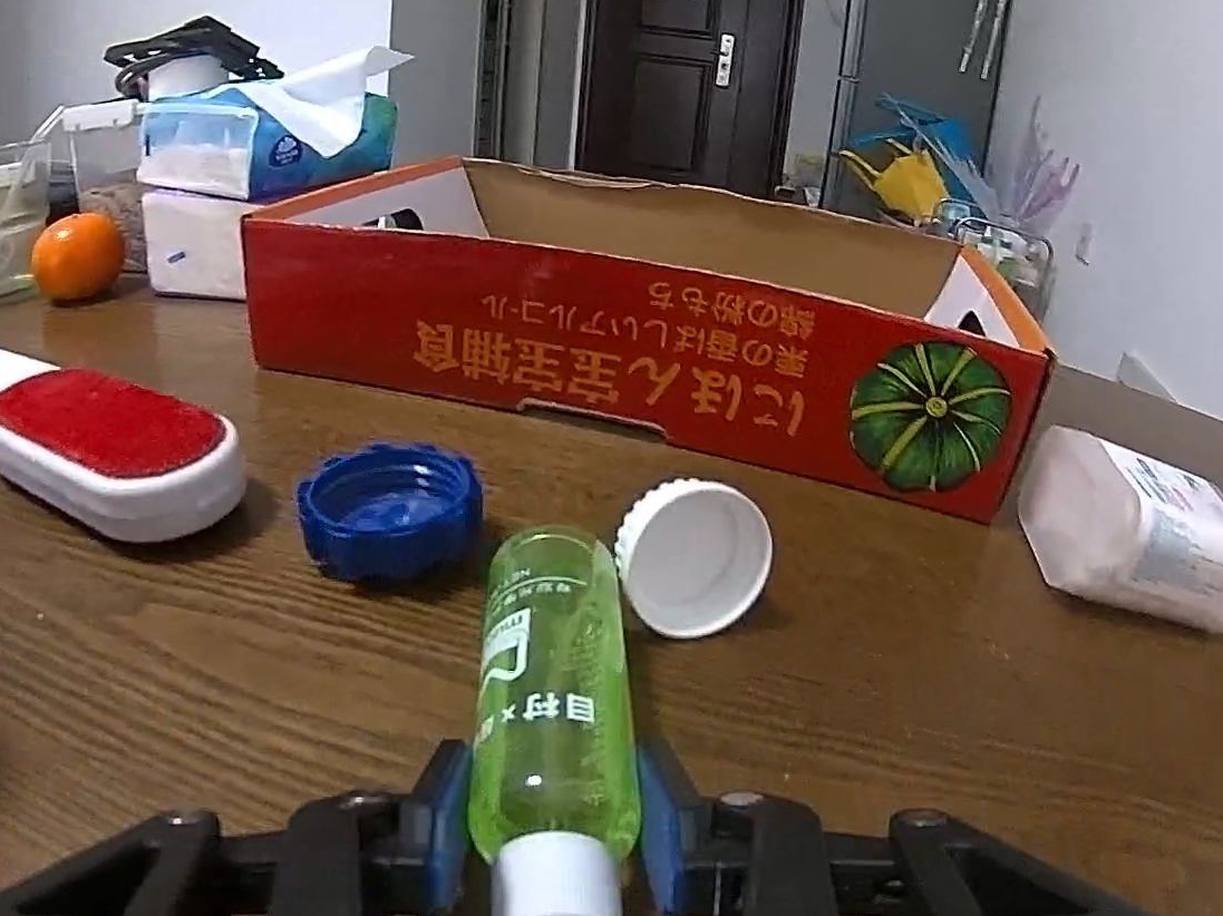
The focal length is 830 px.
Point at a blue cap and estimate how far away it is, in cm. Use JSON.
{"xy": [387, 509], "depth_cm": 23.1}
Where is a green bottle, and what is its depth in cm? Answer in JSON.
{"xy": [554, 771], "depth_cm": 12.3}
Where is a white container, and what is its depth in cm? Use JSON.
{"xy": [1124, 529], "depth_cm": 22.3}
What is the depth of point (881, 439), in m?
0.28
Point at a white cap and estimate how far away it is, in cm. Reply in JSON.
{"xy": [691, 549], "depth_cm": 21.1}
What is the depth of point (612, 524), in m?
0.26
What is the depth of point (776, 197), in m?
4.06
